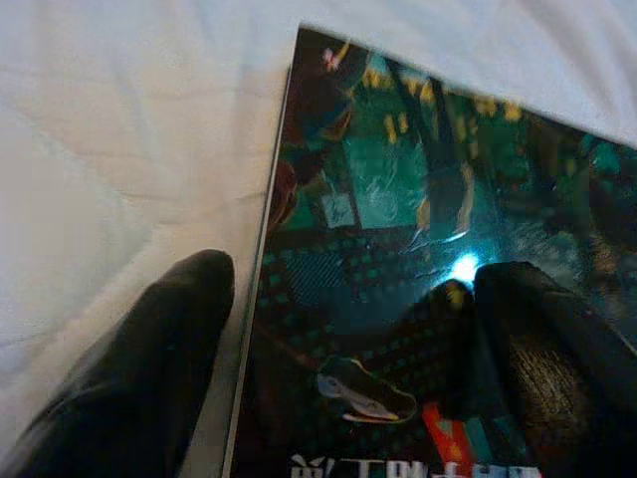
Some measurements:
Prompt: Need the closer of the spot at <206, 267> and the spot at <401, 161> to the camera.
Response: the spot at <206, 267>

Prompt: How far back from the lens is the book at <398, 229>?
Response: 10.5 cm

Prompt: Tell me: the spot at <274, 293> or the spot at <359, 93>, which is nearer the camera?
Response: the spot at <274, 293>

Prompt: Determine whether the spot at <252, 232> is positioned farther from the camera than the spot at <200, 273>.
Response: yes

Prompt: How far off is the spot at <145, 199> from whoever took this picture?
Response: 10.4 cm

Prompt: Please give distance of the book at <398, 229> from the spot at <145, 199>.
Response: 6.6 cm

